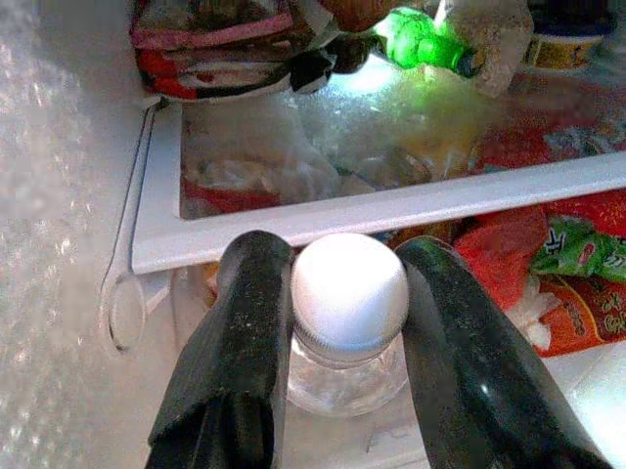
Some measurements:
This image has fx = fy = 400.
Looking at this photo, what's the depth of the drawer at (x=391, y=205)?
10.8 in.

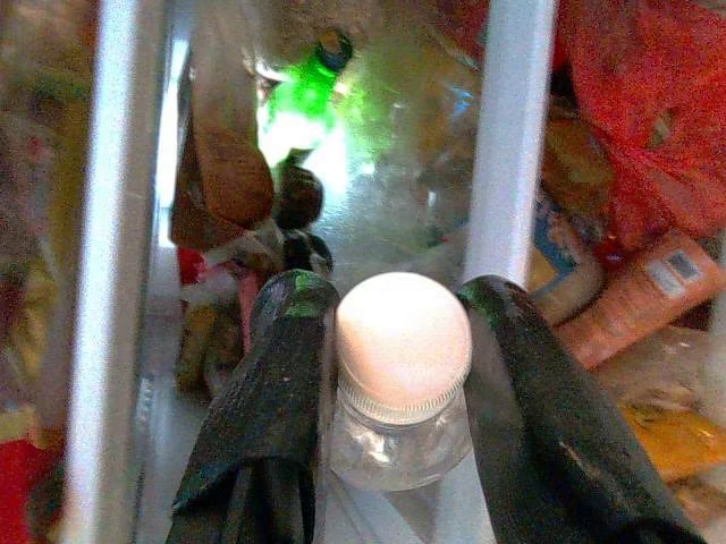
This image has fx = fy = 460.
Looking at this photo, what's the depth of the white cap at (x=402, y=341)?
3.3 in.

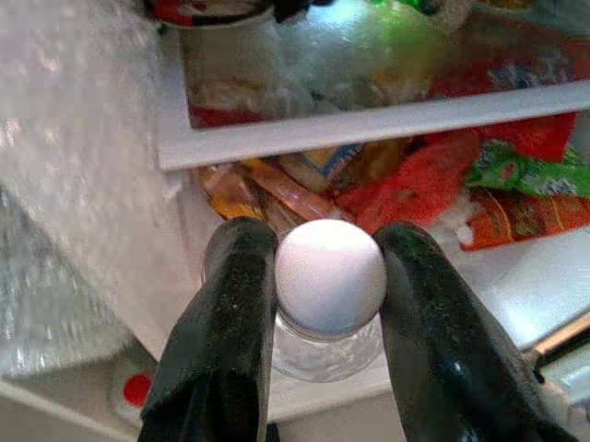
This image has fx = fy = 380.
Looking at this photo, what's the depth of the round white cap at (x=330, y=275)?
3.4 in.

